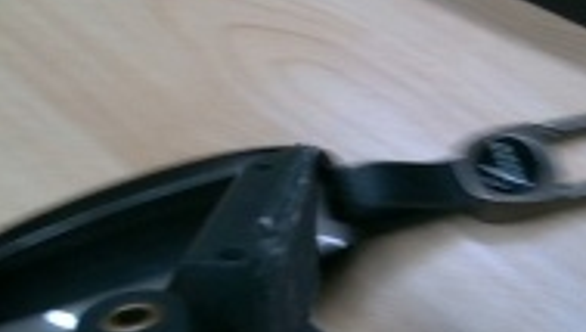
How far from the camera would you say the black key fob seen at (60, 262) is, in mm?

145

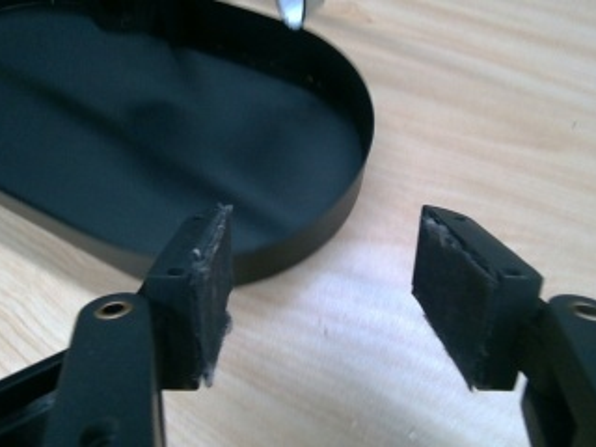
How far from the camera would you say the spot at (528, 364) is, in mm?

73

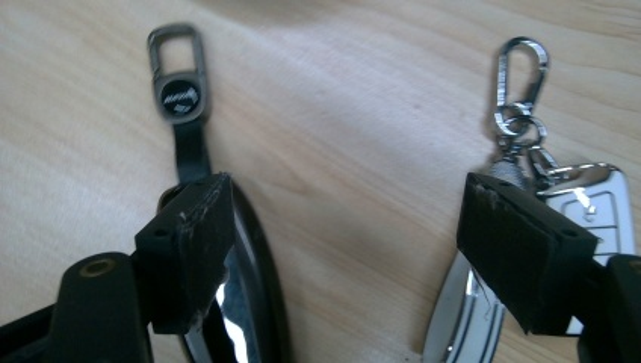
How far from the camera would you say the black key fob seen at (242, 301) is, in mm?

103

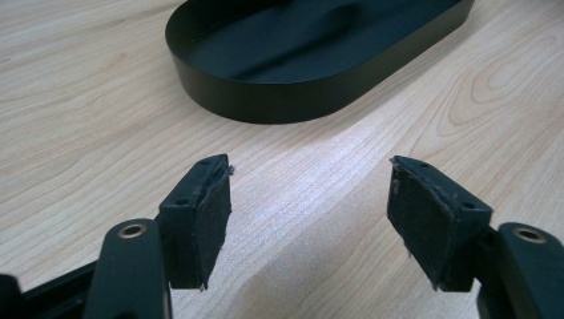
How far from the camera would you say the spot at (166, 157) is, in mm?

166

